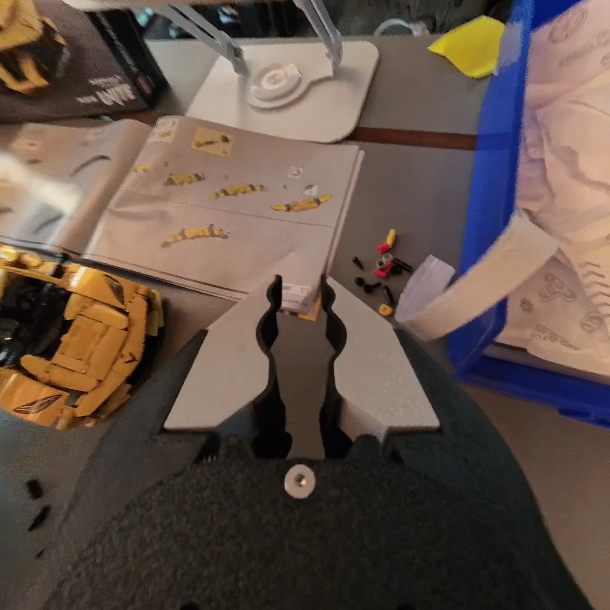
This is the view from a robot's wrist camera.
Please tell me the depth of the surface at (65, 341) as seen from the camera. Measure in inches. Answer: 8.1 inches
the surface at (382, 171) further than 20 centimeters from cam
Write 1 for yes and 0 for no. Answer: 1
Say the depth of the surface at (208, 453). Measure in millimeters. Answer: 61 millimeters
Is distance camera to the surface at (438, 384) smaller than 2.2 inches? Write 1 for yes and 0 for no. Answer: 0
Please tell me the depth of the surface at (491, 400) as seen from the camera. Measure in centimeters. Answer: 17.7 centimeters
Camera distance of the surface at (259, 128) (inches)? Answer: 12.0 inches
